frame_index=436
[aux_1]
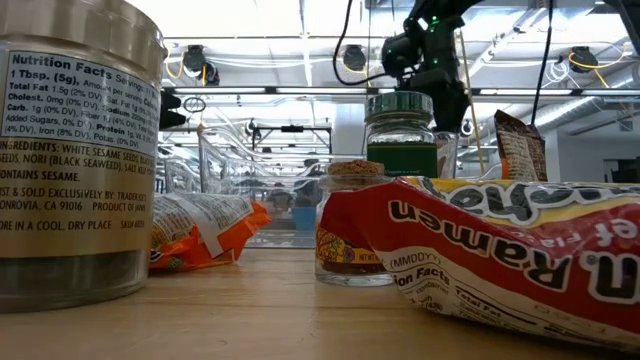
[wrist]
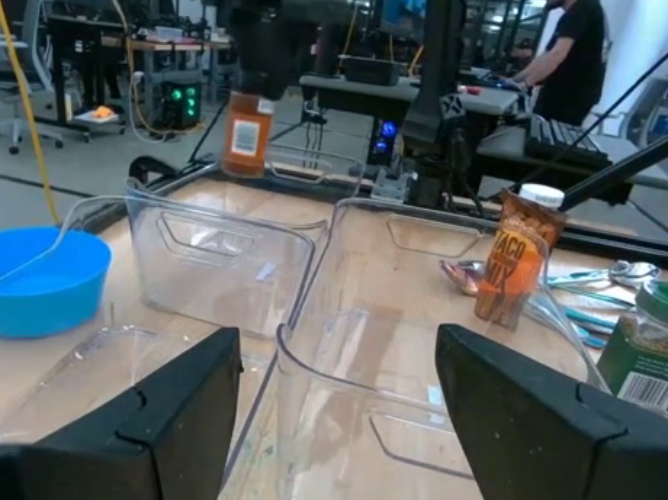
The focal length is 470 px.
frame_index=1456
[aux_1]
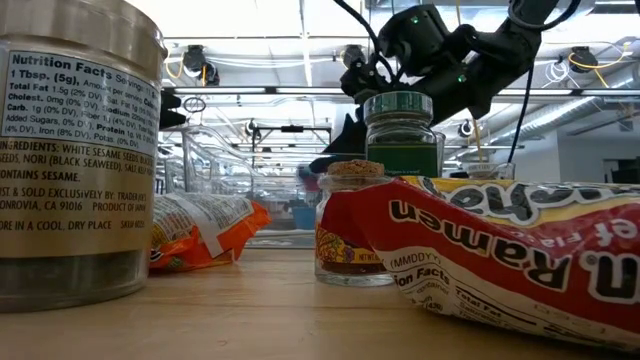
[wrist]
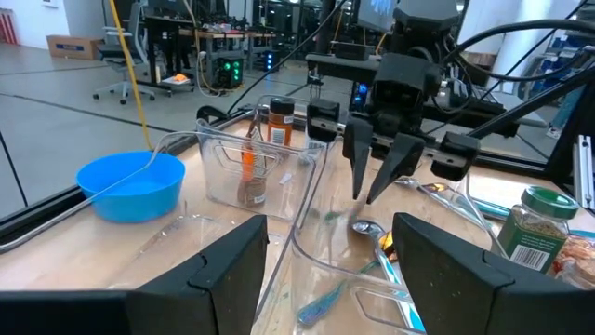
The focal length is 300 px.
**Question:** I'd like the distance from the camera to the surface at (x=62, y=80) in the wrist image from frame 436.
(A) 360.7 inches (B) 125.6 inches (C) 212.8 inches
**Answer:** (B) 125.6 inches

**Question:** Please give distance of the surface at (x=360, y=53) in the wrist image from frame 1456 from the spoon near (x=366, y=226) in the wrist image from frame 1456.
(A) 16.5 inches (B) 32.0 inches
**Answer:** (B) 32.0 inches

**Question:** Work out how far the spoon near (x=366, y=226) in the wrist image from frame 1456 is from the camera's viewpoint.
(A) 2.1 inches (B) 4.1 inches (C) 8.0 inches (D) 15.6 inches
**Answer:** (D) 15.6 inches

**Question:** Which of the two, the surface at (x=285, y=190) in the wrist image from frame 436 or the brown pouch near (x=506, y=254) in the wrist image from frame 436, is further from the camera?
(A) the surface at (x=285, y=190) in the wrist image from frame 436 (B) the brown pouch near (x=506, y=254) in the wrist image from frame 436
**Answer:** (A) the surface at (x=285, y=190) in the wrist image from frame 436

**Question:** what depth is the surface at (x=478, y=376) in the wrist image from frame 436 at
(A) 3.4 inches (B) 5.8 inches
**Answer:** (A) 3.4 inches

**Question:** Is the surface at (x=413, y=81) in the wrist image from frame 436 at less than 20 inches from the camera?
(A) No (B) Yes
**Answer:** (A) No

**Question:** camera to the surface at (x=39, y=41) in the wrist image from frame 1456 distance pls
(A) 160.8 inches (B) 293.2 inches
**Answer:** (A) 160.8 inches

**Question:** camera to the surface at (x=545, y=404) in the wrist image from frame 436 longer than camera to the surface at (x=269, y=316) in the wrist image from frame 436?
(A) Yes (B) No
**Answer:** (B) No

